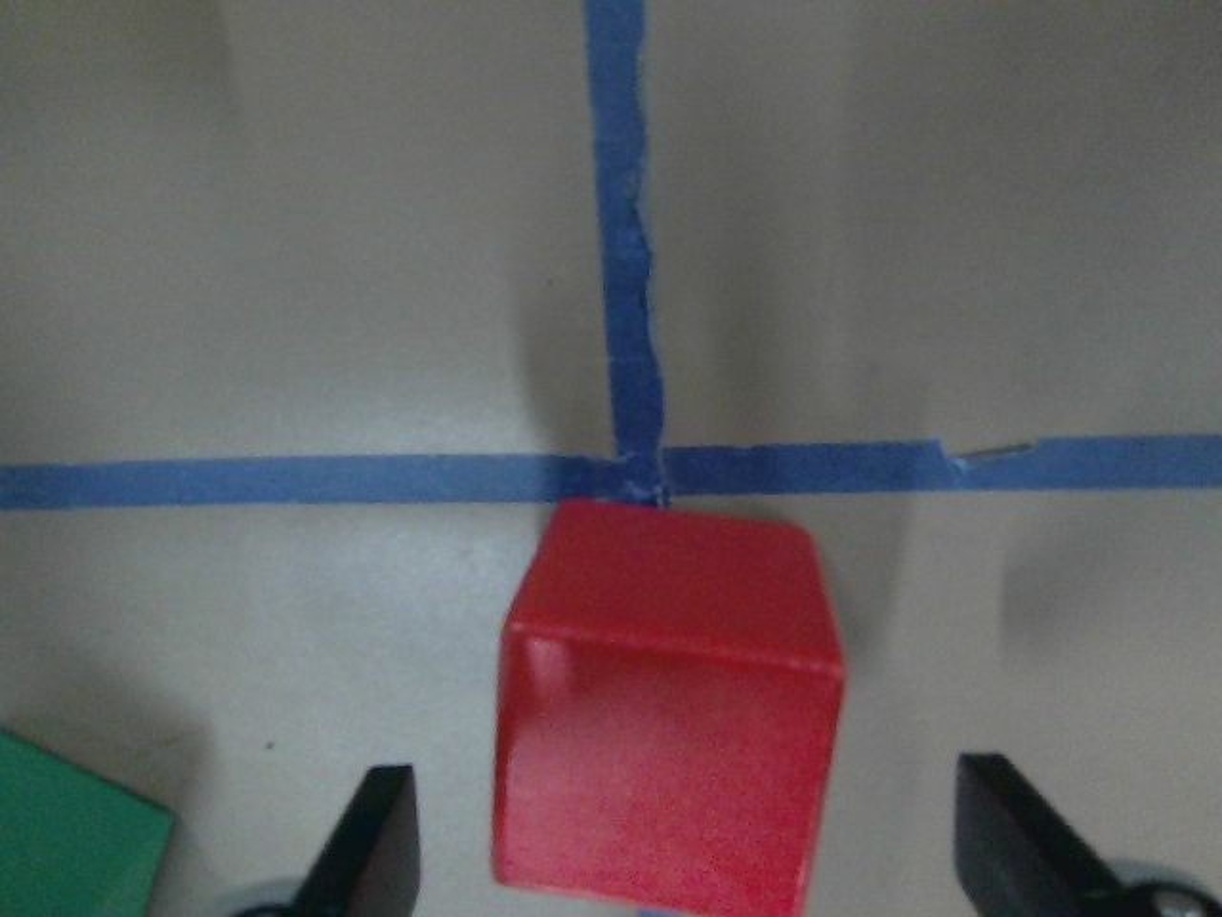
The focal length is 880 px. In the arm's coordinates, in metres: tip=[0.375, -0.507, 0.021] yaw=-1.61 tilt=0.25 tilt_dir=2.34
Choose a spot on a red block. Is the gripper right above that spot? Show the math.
Red block: pixel (673, 667)
Where the gripper would land: (682, 784)
Offset right in the image ≈ 0.001 m
Offset up in the image ≈ 0.039 m
Image right, in the arm's axes = (cos(yaw), sin(yaw)) = (cos(-1.61), sin(-1.61)) = (-0.039, -0.999)
Image up, in the arm's axes = (-sin(yaw), cos(yaw)) = (0.999, -0.039)
Move = offset right * image right + offset up * image up = 0.001 * (-0.039, -0.999) + 0.039 * (0.999, -0.039) = (0.039, -0.003) m
Target = tip + move = (0.375, -0.507) + (0.039, -0.003) = (0.414, -0.510) m
Length of the move = sqrt(0.039^2 + (-0.003)^2) = 0.039 m
Lined up (within 0.02 m)? 0.039 >= 0.02, so no
